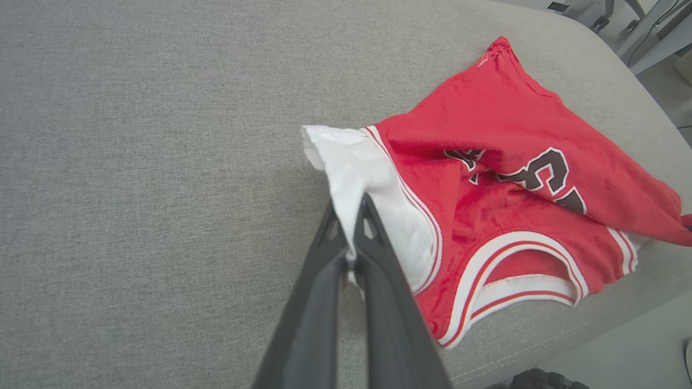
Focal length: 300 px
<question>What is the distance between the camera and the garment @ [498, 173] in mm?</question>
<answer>276 mm.</answer>
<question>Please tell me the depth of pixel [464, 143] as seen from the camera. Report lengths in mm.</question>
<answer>256 mm.</answer>
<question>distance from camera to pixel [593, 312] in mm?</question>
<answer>284 mm.</answer>
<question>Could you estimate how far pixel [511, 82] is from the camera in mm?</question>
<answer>346 mm.</answer>
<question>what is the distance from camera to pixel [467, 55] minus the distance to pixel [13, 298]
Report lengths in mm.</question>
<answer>203 mm.</answer>
